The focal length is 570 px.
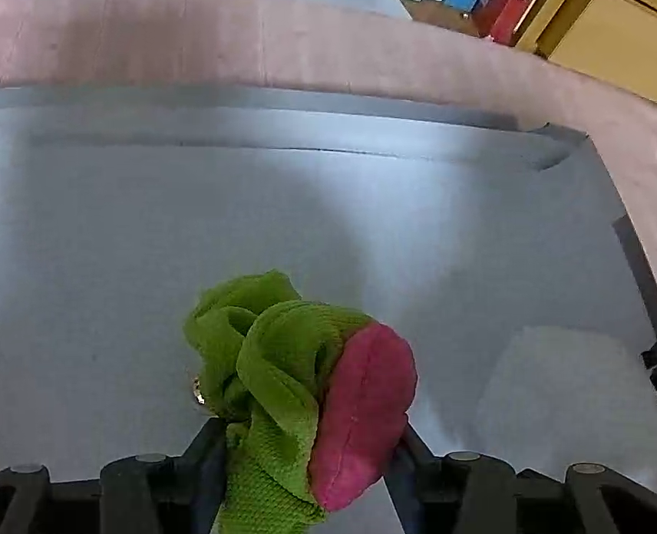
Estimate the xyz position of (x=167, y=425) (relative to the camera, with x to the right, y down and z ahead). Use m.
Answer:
(-0.053, 0.052, 0.179)

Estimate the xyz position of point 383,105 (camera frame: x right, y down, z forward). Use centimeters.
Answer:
(2.4, -7.2, 24.7)

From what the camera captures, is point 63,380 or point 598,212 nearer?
point 63,380

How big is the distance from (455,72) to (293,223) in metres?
0.162

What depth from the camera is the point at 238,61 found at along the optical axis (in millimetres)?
275

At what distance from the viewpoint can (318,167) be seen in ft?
0.809

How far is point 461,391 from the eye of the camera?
0.218m

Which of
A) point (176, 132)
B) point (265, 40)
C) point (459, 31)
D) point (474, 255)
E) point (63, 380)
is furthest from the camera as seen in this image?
point (459, 31)

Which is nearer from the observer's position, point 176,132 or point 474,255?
point 176,132

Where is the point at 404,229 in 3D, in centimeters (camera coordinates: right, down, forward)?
(3.3, -1.6, 24.6)

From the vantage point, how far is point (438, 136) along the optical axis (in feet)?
0.853

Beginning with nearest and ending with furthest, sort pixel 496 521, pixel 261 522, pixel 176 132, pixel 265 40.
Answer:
pixel 496 521, pixel 261 522, pixel 176 132, pixel 265 40

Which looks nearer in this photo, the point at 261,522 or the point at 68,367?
the point at 261,522

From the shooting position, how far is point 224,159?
234mm

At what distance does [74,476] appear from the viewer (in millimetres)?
162

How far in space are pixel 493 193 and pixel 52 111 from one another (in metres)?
0.203

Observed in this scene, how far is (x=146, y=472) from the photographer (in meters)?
0.095

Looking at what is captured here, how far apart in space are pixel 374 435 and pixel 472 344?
112 mm

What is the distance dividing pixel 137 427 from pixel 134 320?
0.127 feet

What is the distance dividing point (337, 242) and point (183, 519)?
0.151 metres

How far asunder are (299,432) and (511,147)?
20.3 centimetres

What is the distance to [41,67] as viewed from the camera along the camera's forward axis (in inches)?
9.35

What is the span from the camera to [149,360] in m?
0.188
